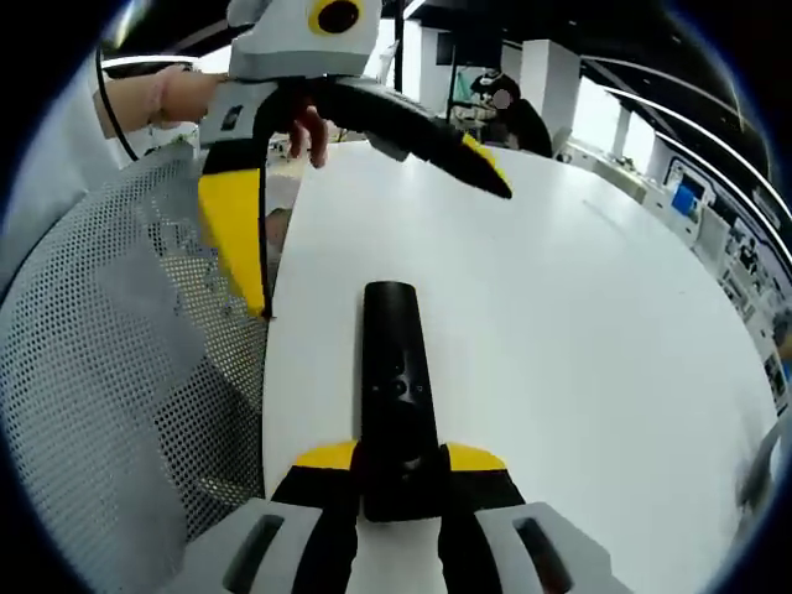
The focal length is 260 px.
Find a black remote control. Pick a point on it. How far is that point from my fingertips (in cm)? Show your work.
Where the fingertips would meet: pixel (418, 422), depth ~ 12.8 cm
Black remote control: pixel (400, 448), depth ~ 10.7 cm
Forward = object depth - fingertip depth = 10.7 - 12.8 = -2.1 cm
Right of the fingertips ~ -1.0 cm
Down from the fingertips ~ 0.4 cm
Total distance = sqrt(forward**2 + right**2 + down**2) = sqrt((-2.1)**2 + (-1.0)**2 + 0.4**2) = 2.4 cm
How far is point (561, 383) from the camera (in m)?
0.150
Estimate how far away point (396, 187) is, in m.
0.357
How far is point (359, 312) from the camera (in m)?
0.187
